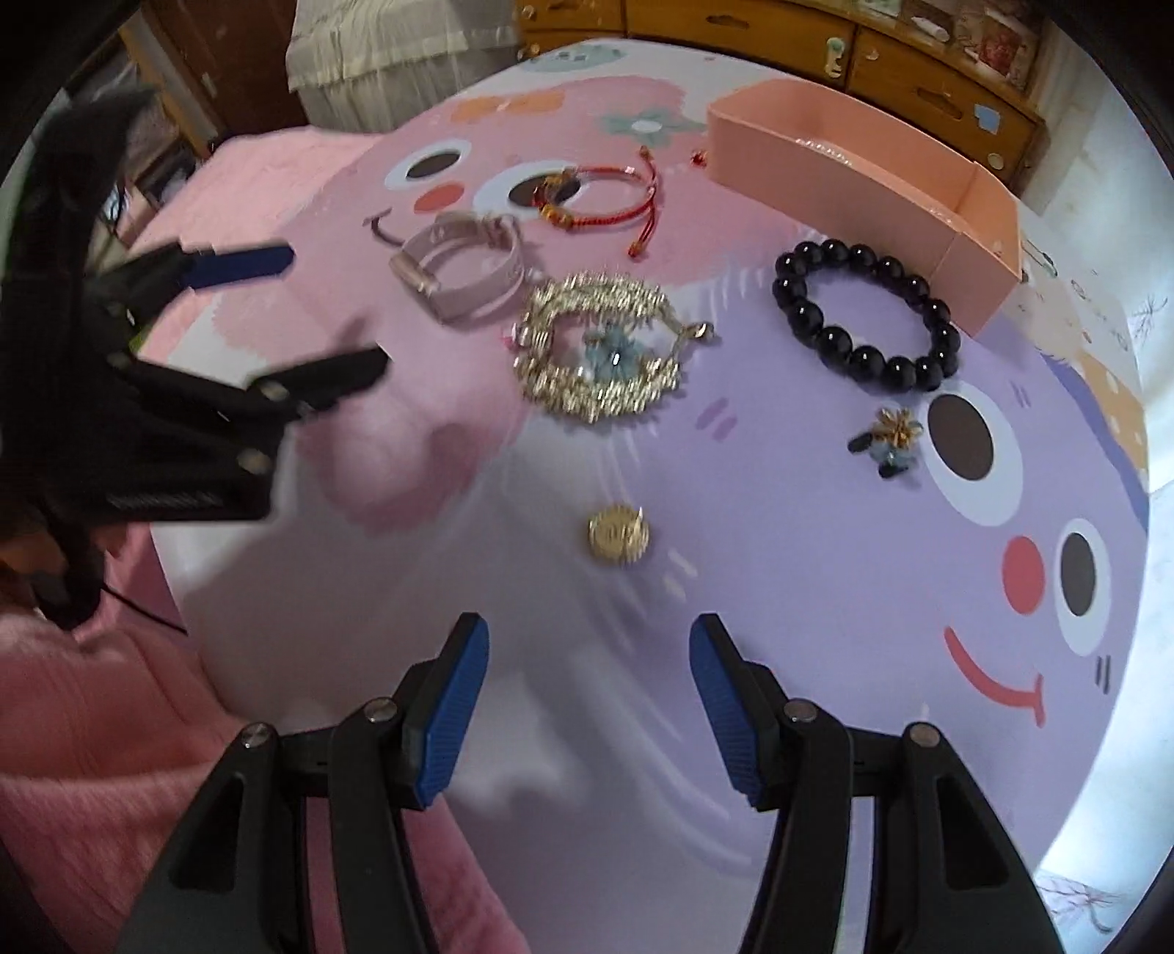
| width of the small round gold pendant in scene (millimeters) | 21 |
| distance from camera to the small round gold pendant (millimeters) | 145 |
